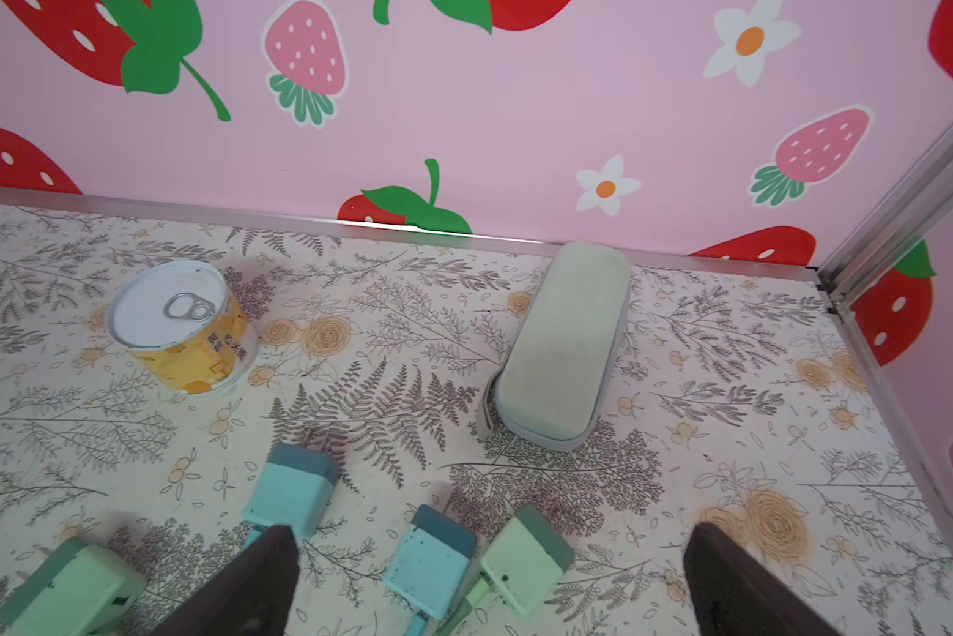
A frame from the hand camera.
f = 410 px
the pale green square plug horizontal side vs hand: left
axial distance tip to the pale green square plug (metres): 0.075
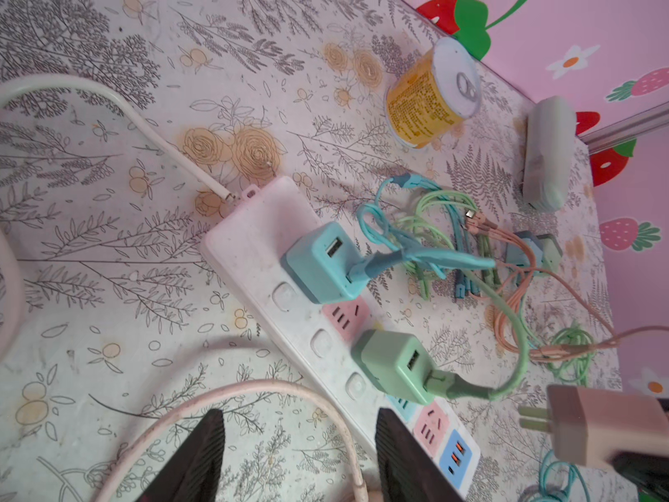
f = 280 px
the teal charger at column 320, row 260 horizontal side vs hand: right
axial distance tip to the teal charger at column 320, row 260 (metres): 0.077
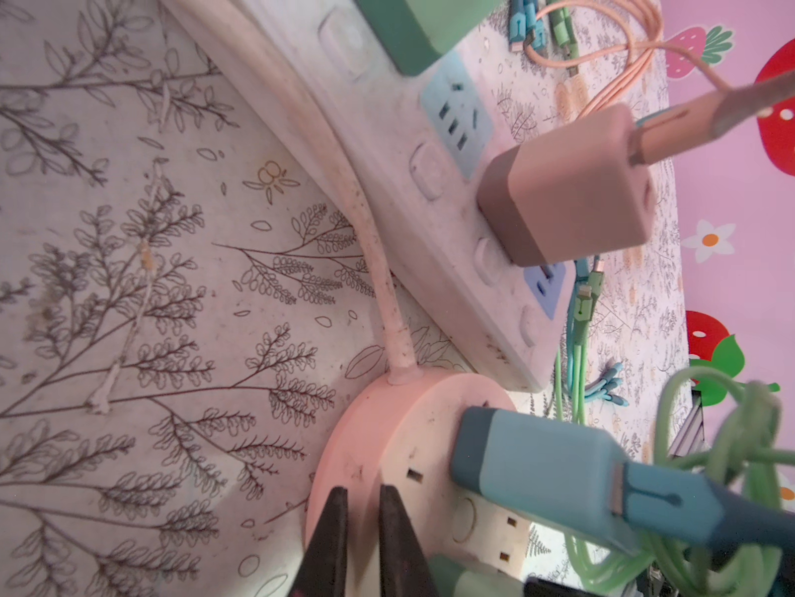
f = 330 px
the brown-pink charger at column 568, row 190 horizontal side vs hand: right
axial distance tip to the brown-pink charger at column 568, row 190 (metres): 0.050
